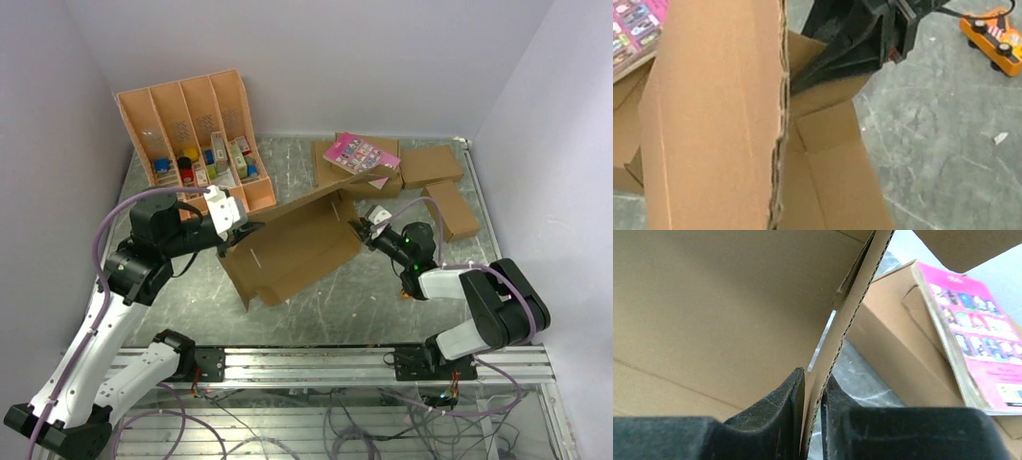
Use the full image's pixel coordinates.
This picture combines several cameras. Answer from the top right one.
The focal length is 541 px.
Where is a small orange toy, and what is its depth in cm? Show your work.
Pixel: (991, 40)
Opposite edges: (980, 50), (1017, 28)
Size in pixels = √((1017 − 980)² + (50 − 28)²) = 43 px
Actual size ≈ 4.2 cm
Distance from the camera = focal length × actual size ÷ size in pixels = 541 × 4.2 ÷ 43 = 52.8 cm
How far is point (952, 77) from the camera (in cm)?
55.5
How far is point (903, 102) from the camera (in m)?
0.557
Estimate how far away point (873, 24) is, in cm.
36.2
